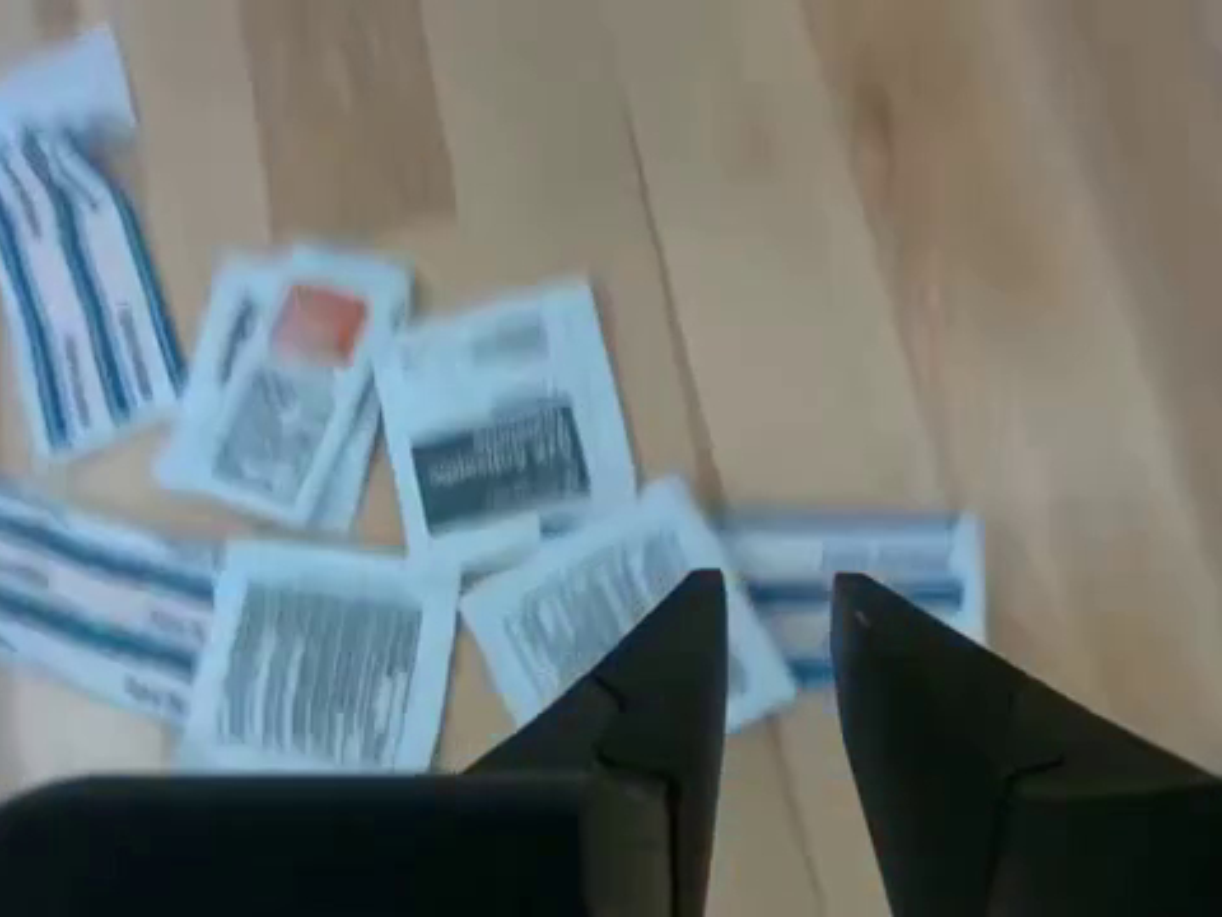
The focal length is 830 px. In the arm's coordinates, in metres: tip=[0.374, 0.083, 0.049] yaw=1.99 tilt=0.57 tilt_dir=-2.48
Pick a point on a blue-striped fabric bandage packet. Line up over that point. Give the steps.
Blue-striped fabric bandage packet: pixel (75, 589)
Spot straight below the gripper: (798, 603)
Gap right in the picture ≈ -0.160 m
Gap up in the picture ≈ 0.003 m
Picture right, in the arm's axes = (cos(yaw), sin(yaw)) = (cos(1.99), sin(1.99)) = (-0.407, 0.913)
Picture up, in the arm's axes = (-sin(yaw), cos(yaw)) = (-0.913, -0.407)
Move = gap right × picture right + gap up × picture up = -0.160 × (-0.407, 0.913) + 0.003 × (-0.913, -0.407) = (0.062, -0.147) m
Goal = tip + move = (0.374, 0.083) + (0.062, -0.147) = (0.436, -0.064) m
Distance to move = √(0.062² + (-0.147)²) = 0.160 m
Lined up before moving (within 0.02 m)? 0.160 ≥ 0.02, so no
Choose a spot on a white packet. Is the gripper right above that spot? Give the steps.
White packet: pixel (505, 424)
Spot straight below the gripper: (798, 603)
Gap right in the picture ≈ -0.061 m
Gap up in the picture ≈ 0.038 m
Picture right, in the arm's axes = (cos(yaw), sin(yaw)) = (cos(1.99), sin(1.99)) = (-0.407, 0.913)
Picture up, in the arm's axes = (-sin(yaw), cos(yaw)) = (-0.913, -0.407)
Move = gap right × picture right + gap up × picture up = -0.061 × (-0.407, 0.913) + 0.038 × (-0.913, -0.407) = (-0.010, -0.071) m
Goal = tip + move = (0.374, 0.083) + (-0.010, -0.071) = (0.364, 0.012) m
Distance to move = √((-0.010)² + (-0.071)²) = 0.072 m
Lined up (within 0.02 m)? 0.072 ≥ 0.02, so no
